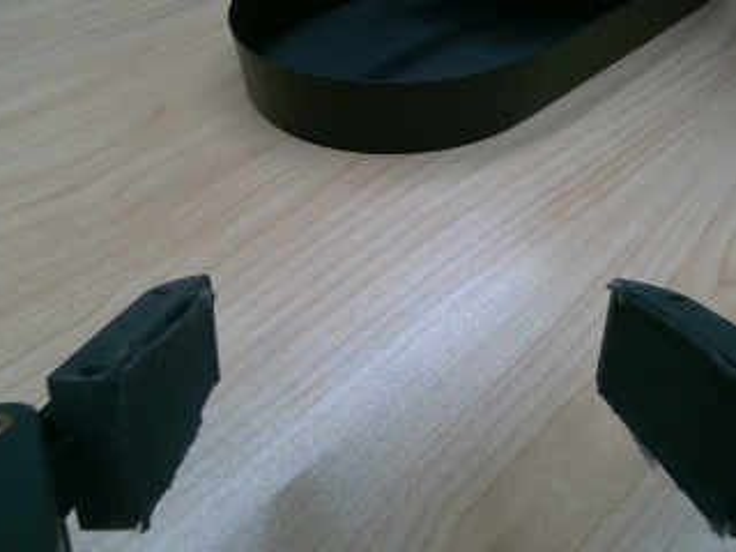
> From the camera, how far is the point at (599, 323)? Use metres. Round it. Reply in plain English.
Its depth is about 0.14 metres.
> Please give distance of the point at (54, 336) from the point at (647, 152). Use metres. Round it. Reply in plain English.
Estimated: 0.22 metres.
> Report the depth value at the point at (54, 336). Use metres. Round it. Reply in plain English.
The point at (54, 336) sits about 0.15 metres away.
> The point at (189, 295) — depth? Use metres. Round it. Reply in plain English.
0.08 metres, roughly.
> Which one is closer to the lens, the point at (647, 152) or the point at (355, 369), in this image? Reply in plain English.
The point at (355, 369) is nearer.
